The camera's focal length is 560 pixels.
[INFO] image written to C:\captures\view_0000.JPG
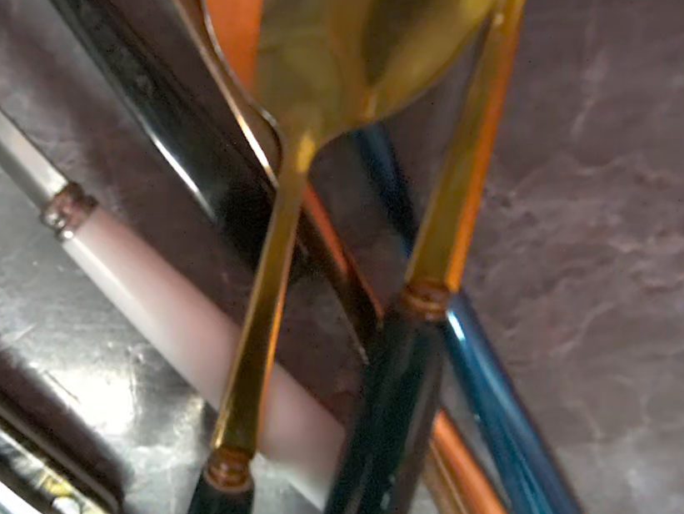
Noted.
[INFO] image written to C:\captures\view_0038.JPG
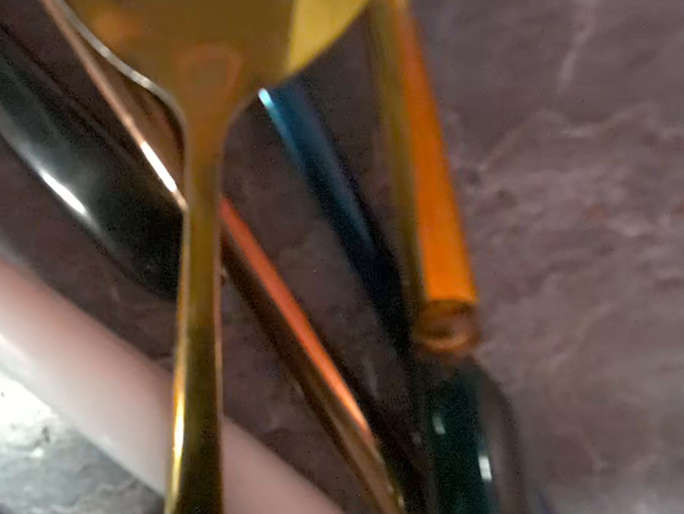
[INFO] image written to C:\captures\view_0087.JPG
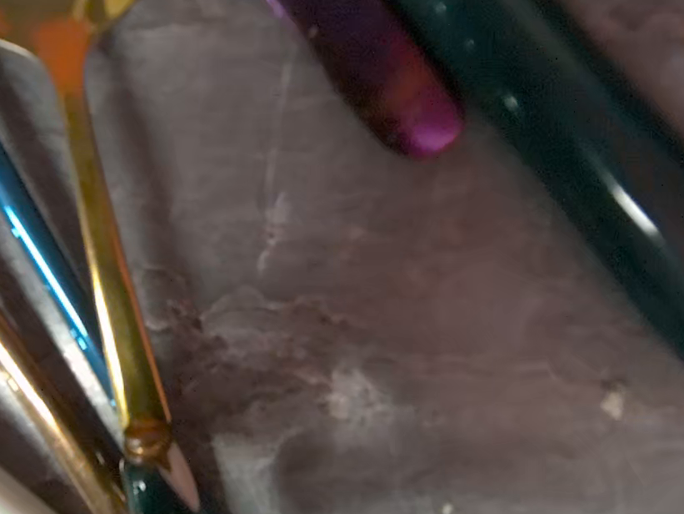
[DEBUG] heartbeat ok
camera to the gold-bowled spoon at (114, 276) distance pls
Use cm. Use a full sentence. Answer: The camera is separated from the gold-bowled spoon at (114, 276) by 7 centimeters.
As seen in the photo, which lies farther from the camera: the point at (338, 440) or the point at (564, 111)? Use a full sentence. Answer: When the point at (338, 440) and the point at (564, 111) are compared by camera distance, the farther is the point at (338, 440).
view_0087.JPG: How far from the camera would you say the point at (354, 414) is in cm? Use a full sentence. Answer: The z-distance from the camera to the point at (354, 414) is 10 centimeters.
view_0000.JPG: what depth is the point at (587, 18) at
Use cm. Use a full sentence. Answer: The point at (587, 18) is at a depth of 10 centimeters.
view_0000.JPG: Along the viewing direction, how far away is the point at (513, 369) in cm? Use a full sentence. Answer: The point at (513, 369) lies at roughly 12 centimeters from the camera.
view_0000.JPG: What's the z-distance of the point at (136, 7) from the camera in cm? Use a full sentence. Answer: The point at (136, 7) sits 9 centimeters from the camera.
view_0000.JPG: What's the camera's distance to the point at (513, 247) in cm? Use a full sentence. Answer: The z-distance from the camera to the point at (513, 247) is 11 centimeters.
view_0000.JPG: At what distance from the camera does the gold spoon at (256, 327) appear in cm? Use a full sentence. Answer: The z-distance from the camera to the gold spoon at (256, 327) is 9 centimeters.
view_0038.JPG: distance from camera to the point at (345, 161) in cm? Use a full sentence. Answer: The camera is separated from the point at (345, 161) by 7 centimeters.
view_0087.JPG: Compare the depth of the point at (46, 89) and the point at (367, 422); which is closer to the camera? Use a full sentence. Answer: From the camera's viewpoint, the closer of the point at (46, 89) and the point at (367, 422) is the point at (46, 89).
